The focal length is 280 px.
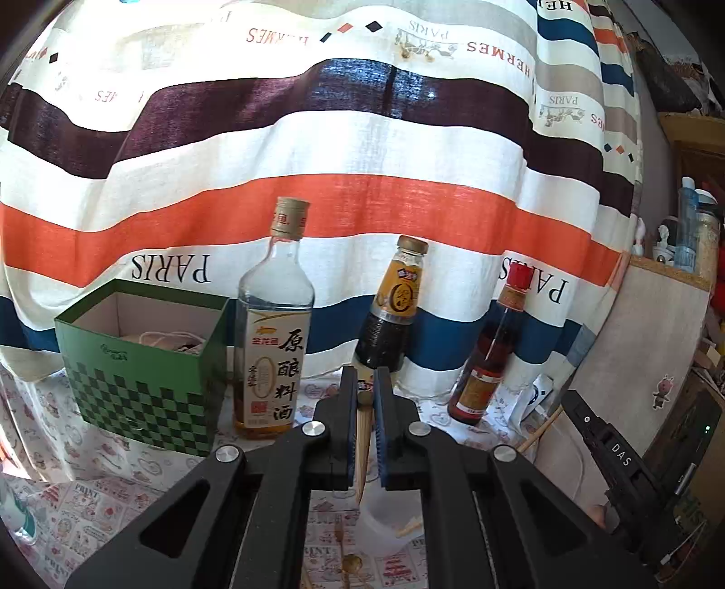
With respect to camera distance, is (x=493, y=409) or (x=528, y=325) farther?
(x=493, y=409)

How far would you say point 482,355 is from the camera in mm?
372

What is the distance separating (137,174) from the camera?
0.570 feet

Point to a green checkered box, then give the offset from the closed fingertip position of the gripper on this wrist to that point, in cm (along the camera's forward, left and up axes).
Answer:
(145, 385), offset (5.0, 18.7, -3.7)

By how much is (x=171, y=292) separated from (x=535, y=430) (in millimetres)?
603

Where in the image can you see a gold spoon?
(351, 567)

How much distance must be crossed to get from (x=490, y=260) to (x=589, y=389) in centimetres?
30.7

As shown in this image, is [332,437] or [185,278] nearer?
[332,437]

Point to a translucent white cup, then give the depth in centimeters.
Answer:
(385, 528), 23.5 centimeters

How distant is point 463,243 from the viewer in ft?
0.87

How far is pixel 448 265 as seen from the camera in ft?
0.92

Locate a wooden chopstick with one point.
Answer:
(363, 446)

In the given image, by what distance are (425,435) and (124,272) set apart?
1.230 ft

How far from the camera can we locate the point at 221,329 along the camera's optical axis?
0.26 metres

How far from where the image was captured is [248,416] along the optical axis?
256mm

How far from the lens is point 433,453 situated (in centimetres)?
6.4

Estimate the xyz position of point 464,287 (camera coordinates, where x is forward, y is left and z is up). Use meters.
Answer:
(0.278, -0.108, 0.016)

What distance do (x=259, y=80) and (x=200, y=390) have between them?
310 mm

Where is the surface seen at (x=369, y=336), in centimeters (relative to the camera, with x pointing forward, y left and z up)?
(30.3, -1.0, -3.7)

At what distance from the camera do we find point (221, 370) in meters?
0.28

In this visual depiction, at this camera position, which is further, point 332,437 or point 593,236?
point 593,236

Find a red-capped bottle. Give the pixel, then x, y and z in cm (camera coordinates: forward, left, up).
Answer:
(490,358), at (36.6, -18.6, -8.0)
